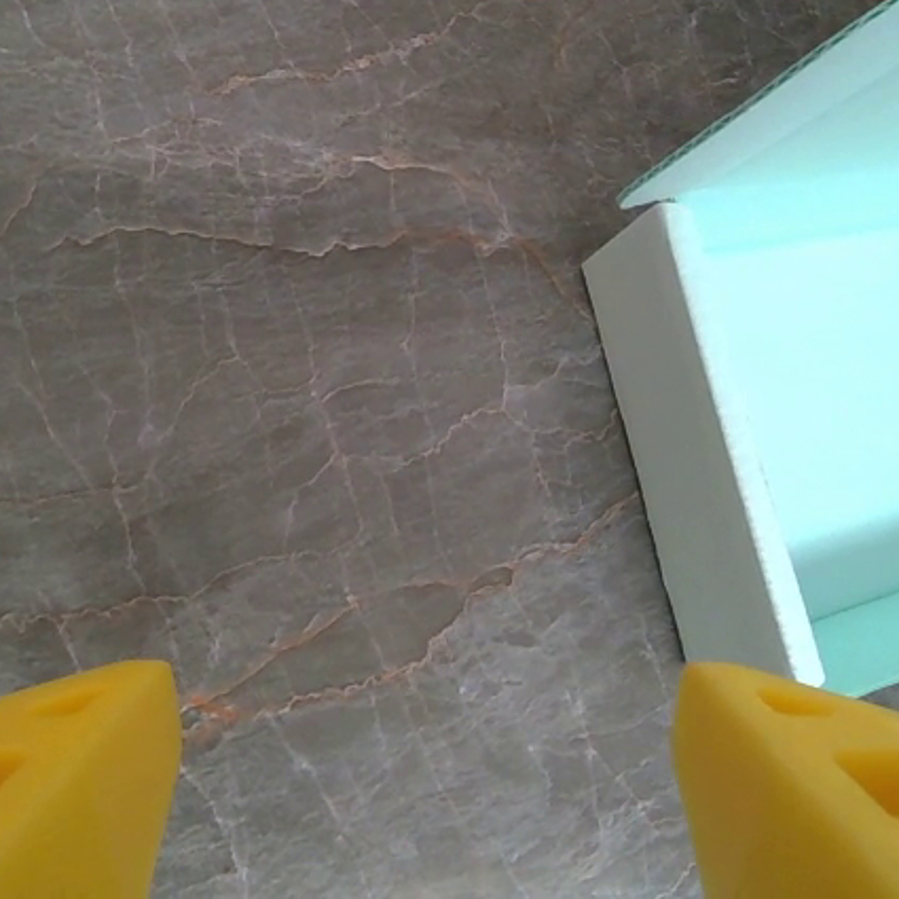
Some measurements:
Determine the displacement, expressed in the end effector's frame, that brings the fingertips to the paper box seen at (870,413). 120 mm to the right / 30 mm down / 131 mm forward
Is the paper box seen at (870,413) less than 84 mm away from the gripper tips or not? no
